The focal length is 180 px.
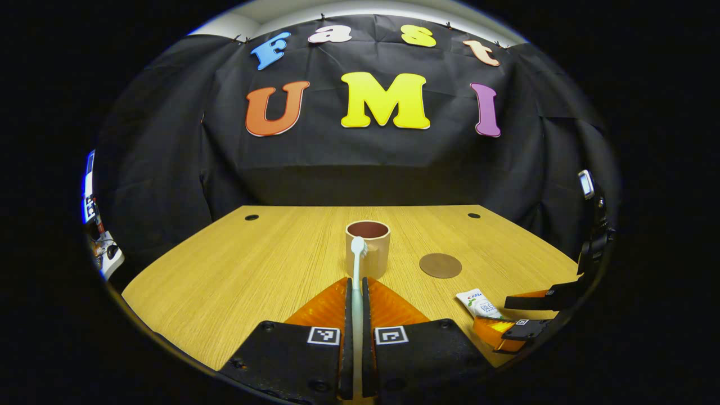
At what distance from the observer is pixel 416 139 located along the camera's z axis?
0.606 metres

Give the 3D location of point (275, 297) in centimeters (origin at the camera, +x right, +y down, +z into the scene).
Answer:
(-12.3, 15.1, 21.8)

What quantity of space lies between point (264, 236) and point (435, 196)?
0.621 metres

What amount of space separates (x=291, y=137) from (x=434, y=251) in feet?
2.056

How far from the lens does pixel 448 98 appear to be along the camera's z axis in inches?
21.29

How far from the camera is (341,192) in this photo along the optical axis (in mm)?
661

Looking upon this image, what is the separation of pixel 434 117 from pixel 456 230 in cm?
49.3

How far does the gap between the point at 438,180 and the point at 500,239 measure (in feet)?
1.199

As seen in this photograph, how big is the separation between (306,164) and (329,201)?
17.9 cm

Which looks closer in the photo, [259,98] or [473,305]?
[473,305]

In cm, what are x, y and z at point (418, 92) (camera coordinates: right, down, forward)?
(24.2, -52.3, 54.3)

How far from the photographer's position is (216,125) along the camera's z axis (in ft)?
1.718

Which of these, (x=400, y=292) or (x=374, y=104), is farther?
(x=374, y=104)

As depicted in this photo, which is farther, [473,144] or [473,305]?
[473,144]

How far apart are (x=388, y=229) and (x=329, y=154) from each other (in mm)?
459

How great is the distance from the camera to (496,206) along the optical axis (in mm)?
650

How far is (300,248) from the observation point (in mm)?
364

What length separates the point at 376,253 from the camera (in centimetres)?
25.1

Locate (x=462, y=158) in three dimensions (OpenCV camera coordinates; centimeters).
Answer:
(42.3, -23.2, 61.5)

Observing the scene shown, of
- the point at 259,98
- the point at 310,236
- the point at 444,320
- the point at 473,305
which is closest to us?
the point at 444,320

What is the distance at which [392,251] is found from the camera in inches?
13.93

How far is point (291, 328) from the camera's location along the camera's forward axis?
0.068m

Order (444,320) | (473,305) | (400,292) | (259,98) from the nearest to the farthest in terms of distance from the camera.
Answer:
(444,320) → (473,305) → (400,292) → (259,98)
